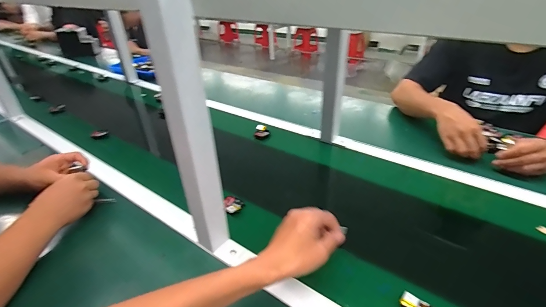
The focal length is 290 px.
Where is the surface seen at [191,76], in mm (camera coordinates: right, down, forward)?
(-98, -93, 350)

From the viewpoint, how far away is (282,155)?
82.0 cm

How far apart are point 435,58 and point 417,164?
433 mm

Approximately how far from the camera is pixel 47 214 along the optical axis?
46.7 cm

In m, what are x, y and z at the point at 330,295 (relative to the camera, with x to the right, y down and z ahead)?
(0.083, 0.205, 0.422)

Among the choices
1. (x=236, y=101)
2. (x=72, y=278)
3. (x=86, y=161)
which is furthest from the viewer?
(x=236, y=101)

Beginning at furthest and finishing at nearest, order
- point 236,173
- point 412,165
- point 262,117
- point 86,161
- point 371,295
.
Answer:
point 262,117
point 236,173
point 412,165
point 86,161
point 371,295

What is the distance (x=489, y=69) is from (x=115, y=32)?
1272mm

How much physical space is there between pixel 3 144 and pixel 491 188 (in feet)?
4.504

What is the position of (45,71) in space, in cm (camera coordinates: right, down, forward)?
(-116.1, -42.0, 149.4)

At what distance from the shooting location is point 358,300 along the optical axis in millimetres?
415

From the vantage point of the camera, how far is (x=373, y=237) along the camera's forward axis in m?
0.862

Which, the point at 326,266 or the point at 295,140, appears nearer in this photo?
the point at 326,266

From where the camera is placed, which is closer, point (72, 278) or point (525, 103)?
point (72, 278)

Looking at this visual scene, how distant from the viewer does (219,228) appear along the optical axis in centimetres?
49.2

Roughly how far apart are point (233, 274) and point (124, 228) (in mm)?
377

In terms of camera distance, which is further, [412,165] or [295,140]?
[295,140]

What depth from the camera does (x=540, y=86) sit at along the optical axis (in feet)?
2.633

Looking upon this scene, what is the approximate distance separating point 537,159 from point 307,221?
0.536 meters

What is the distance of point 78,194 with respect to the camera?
1.710 ft

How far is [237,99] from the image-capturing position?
114.5 cm

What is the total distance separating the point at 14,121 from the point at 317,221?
3.433ft

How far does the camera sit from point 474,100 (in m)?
0.901
